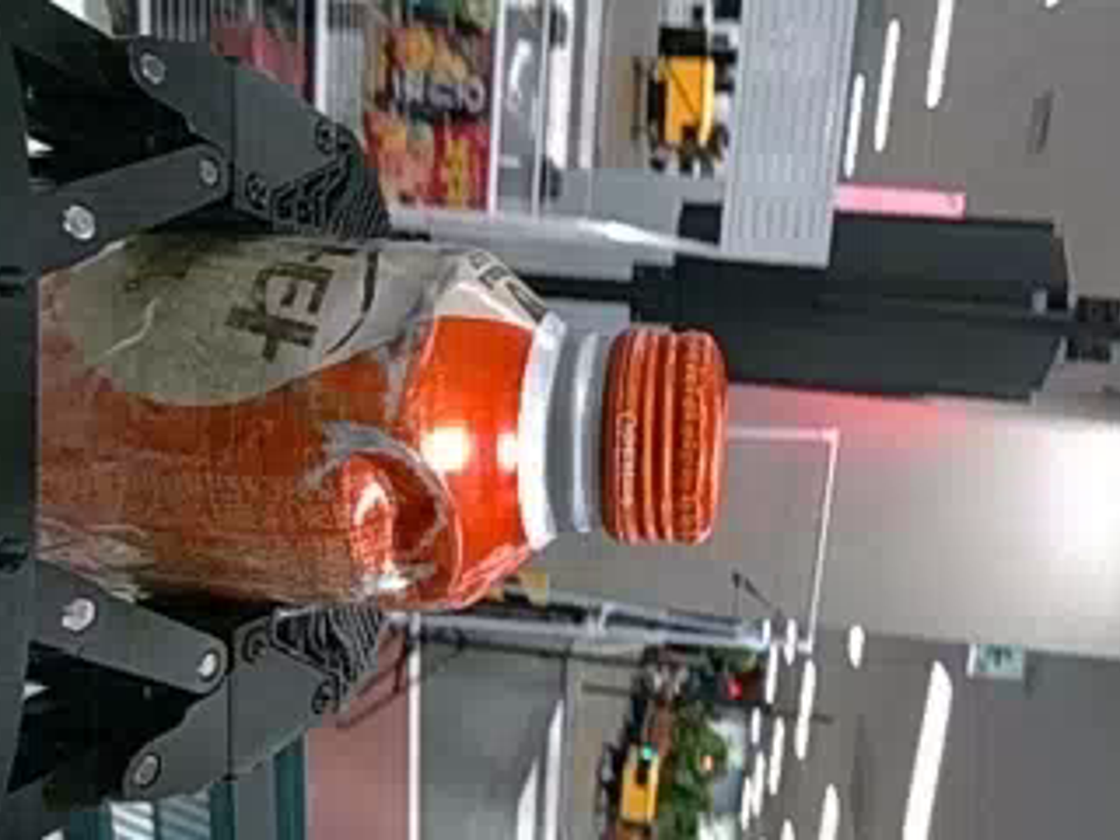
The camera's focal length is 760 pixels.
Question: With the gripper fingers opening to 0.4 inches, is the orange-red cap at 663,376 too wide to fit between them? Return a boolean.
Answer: true

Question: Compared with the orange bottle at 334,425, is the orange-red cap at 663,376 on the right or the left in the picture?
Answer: right

